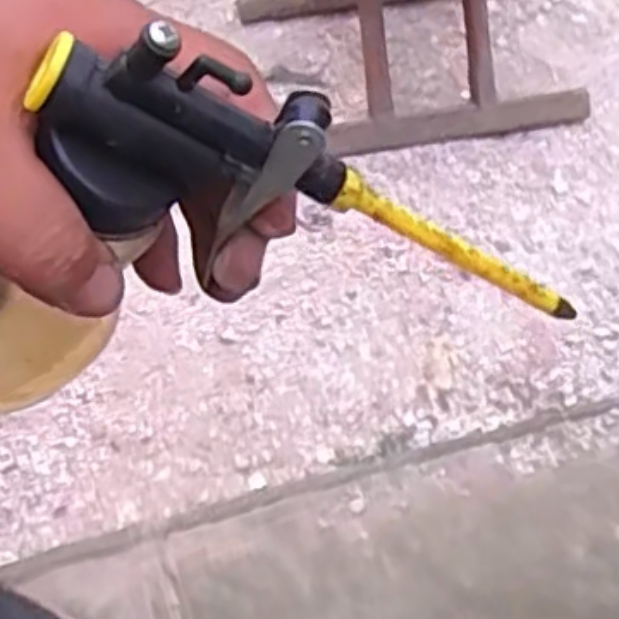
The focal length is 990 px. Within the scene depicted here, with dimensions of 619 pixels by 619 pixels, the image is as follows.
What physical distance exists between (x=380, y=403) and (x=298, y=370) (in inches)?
2.83

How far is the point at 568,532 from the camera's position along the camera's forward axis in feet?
2.423

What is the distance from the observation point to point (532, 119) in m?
0.991

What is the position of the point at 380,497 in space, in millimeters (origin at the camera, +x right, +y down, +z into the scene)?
(52, 137, 755)

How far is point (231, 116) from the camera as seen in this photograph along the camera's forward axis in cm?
23.5

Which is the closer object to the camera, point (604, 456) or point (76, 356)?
point (76, 356)

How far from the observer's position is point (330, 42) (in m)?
1.045

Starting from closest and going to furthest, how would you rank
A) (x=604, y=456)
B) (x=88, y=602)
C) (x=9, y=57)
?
(x=9, y=57)
(x=88, y=602)
(x=604, y=456)

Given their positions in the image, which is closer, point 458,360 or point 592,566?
point 592,566

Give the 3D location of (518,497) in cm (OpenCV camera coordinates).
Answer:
(15.2, 13.6, 75.7)

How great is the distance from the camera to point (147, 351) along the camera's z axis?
32.39 inches

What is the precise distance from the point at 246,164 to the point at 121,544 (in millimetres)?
526

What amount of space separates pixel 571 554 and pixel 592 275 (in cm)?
26.1

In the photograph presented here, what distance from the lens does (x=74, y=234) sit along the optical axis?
0.768ft

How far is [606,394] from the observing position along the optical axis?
2.656 ft

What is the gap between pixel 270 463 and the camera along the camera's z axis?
77.5cm

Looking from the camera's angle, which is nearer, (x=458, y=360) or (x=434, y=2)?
(x=458, y=360)

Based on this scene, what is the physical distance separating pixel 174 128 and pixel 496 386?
62.3cm

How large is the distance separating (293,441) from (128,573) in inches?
6.36

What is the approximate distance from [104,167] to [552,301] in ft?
0.426

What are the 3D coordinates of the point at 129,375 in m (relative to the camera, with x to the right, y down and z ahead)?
(-0.147, 0.053, 0.808)

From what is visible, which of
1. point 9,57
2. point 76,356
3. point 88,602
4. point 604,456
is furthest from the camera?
point 604,456

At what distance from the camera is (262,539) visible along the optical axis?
73.2 centimetres
